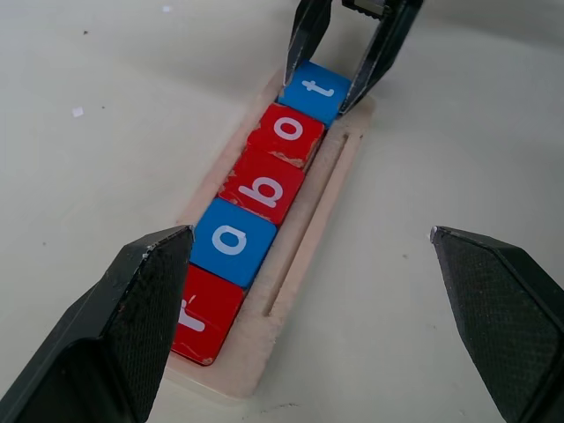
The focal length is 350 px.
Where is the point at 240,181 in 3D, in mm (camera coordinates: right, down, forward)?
(-19, -15, 161)

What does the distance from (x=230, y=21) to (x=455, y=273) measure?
197mm

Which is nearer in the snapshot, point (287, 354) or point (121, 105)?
point (287, 354)

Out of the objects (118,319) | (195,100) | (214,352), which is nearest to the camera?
(118,319)

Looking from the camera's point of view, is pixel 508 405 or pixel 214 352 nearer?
pixel 508 405

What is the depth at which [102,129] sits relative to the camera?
16.8cm

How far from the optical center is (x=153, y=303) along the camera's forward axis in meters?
0.073

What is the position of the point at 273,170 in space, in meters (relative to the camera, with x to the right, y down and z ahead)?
(-0.004, -0.020, 0.166)

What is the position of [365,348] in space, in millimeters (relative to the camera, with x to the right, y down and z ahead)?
(34, 56, 144)

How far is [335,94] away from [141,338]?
0.159m

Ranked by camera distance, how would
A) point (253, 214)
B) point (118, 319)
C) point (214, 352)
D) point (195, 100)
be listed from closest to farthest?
point (118, 319) → point (214, 352) → point (253, 214) → point (195, 100)

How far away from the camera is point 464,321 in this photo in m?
0.085

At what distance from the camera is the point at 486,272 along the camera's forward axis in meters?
0.076

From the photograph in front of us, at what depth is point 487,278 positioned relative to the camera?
7.5 centimetres

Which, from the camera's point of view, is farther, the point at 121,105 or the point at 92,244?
the point at 121,105

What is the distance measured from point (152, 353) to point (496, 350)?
0.072 meters

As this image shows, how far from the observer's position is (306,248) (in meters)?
0.157

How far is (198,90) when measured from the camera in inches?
7.37

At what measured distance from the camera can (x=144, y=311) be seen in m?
0.069

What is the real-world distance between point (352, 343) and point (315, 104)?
0.119 m

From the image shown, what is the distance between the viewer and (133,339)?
65 mm

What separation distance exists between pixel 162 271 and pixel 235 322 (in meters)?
0.069

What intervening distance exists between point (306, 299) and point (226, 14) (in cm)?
17.9
